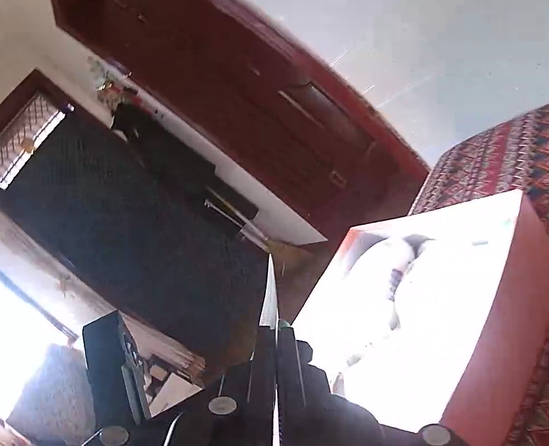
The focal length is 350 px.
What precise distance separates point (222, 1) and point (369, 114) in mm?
546

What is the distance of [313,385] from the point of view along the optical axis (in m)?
0.085

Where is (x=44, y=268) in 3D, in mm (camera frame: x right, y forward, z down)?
(-1440, 1814, 268)

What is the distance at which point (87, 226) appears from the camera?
2031 millimetres

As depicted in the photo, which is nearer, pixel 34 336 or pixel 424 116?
pixel 424 116

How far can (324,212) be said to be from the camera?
1.855 metres

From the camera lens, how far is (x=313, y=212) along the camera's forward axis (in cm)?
183.9

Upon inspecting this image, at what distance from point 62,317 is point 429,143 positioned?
2206 millimetres

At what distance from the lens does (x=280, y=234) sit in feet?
7.310

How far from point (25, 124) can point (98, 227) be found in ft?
3.500

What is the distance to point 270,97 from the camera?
176.8 centimetres

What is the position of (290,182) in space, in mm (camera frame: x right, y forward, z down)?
(80, 1794, -208)

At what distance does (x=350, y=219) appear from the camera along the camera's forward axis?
1902 millimetres

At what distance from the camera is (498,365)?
22.2cm

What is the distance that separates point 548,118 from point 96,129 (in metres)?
2.474

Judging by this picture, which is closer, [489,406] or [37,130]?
[489,406]

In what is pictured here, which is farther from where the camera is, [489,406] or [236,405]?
[489,406]

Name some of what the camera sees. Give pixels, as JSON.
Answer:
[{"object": "thin white sheet", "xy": [270, 293]}]
